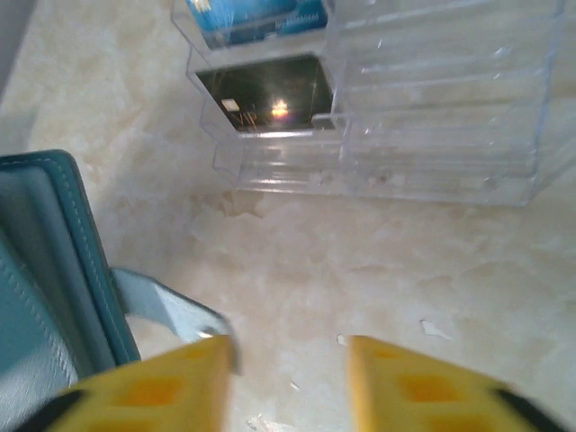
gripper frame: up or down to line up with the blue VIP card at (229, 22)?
The gripper should go up.

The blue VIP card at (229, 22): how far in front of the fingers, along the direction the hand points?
I'd say 17.4cm.

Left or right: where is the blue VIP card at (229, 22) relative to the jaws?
Left, judging by the image.

